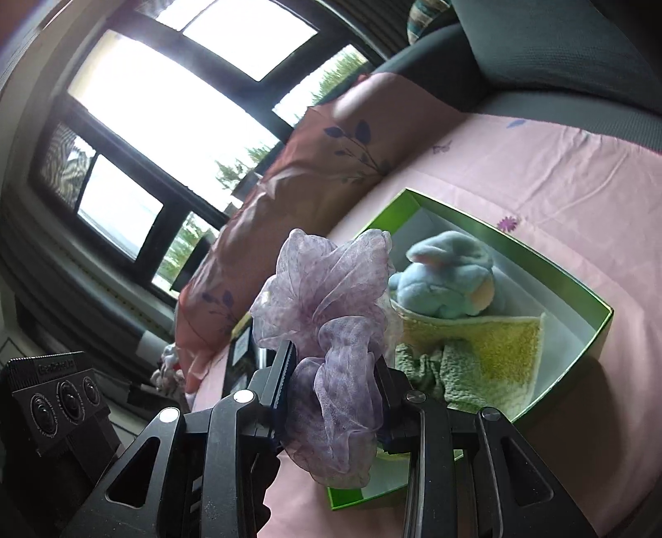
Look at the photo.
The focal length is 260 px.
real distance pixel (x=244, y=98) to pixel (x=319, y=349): 51.5 in
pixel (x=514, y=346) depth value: 5.9 in
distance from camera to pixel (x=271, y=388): 3.4 in
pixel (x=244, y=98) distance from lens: 37.3 in
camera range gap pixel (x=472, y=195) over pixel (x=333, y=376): 8.3 in
